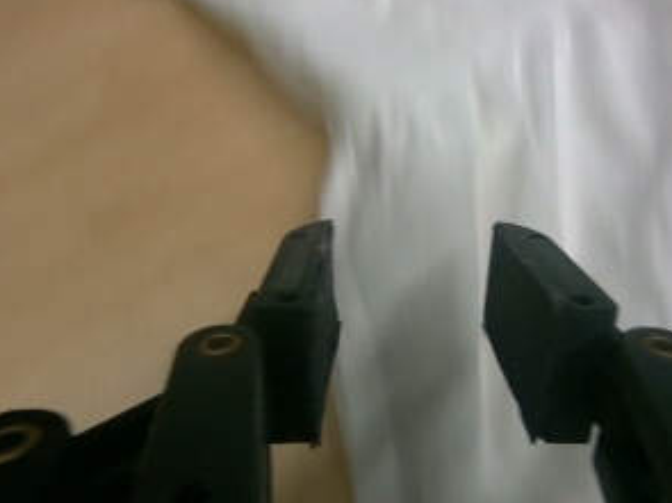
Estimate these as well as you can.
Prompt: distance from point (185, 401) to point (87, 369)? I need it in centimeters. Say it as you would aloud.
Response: eleven centimetres

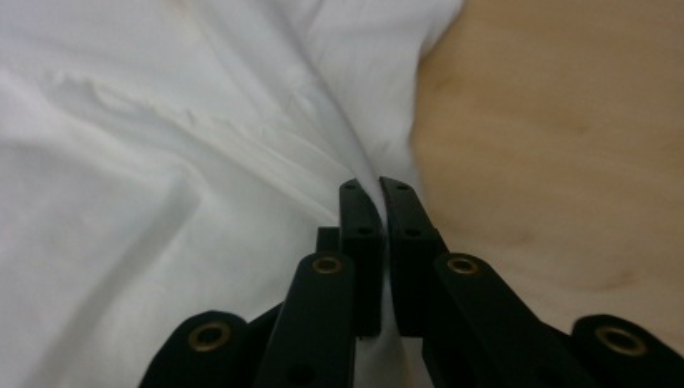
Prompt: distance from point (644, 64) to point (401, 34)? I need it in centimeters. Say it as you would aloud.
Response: eleven centimetres

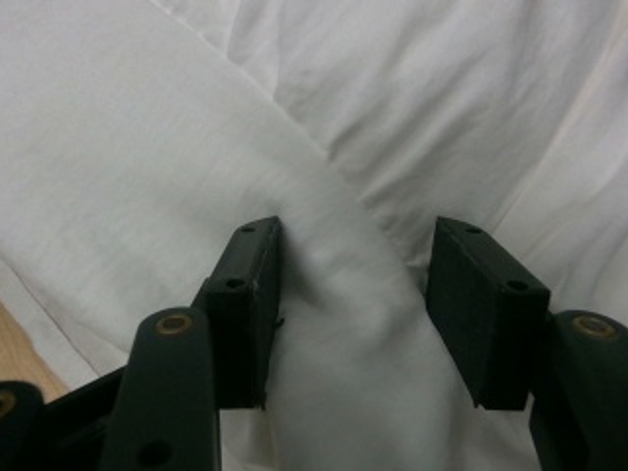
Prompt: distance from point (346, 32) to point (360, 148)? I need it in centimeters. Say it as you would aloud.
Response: four centimetres

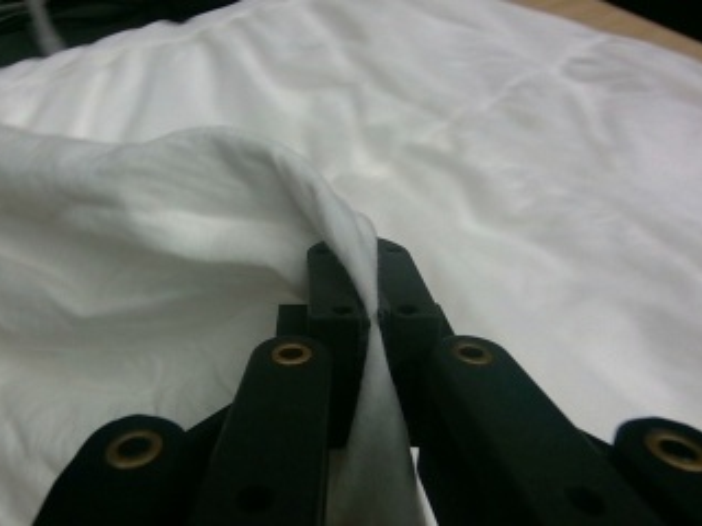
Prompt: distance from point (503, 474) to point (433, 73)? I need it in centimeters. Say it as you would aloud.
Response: forty centimetres

